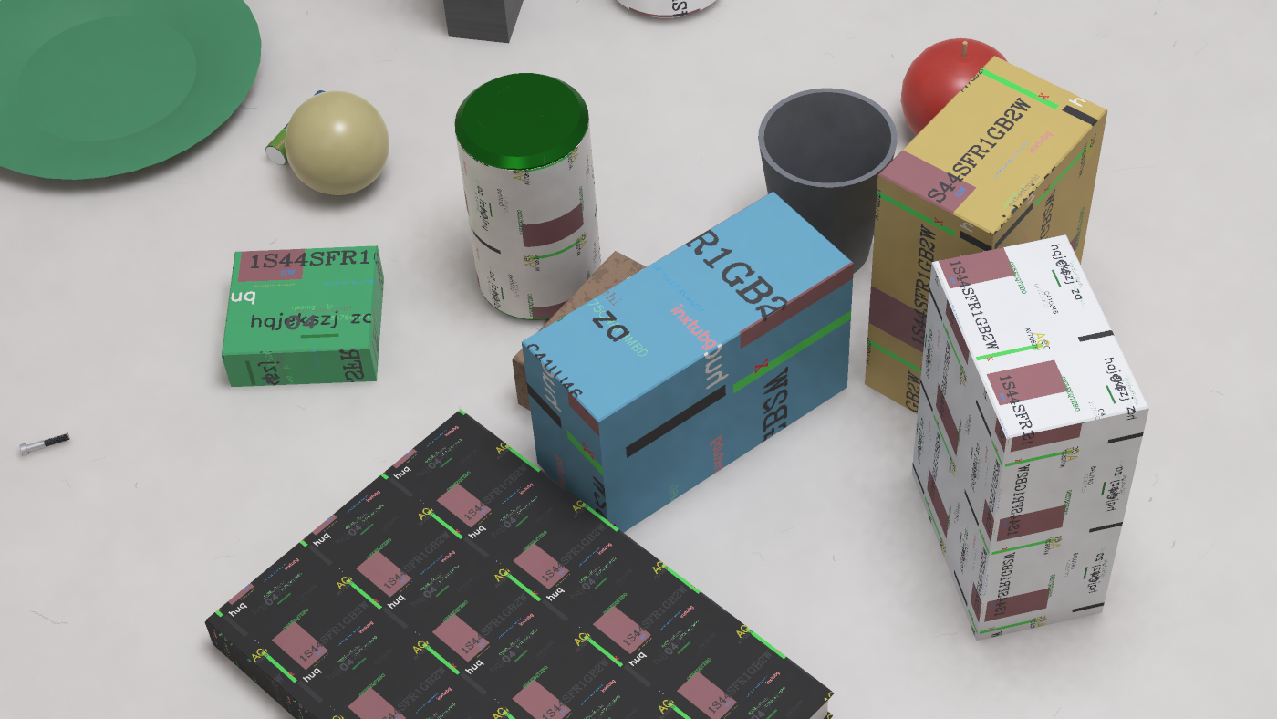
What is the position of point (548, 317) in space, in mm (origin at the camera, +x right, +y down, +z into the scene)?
(-47, -22, 1138)

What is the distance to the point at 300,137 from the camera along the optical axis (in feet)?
3.836

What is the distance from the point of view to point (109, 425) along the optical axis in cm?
111.2

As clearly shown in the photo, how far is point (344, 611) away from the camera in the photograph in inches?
39.82

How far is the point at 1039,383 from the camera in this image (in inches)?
35.62

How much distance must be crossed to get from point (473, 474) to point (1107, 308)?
0.342m

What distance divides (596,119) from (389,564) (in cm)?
32.5

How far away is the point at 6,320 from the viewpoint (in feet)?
3.804

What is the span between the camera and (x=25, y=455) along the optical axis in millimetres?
1102

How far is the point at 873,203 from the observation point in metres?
1.109

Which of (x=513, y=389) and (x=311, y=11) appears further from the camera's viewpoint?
(x=311, y=11)

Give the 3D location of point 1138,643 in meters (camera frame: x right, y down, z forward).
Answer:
(0.231, 0.131, 1.007)

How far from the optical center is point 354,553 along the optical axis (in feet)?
3.384

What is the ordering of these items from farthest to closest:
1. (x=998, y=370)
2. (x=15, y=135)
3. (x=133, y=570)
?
1. (x=15, y=135)
2. (x=133, y=570)
3. (x=998, y=370)

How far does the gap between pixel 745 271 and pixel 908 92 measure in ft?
0.675

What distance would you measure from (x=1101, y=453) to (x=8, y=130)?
0.659 m

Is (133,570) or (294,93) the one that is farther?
(294,93)
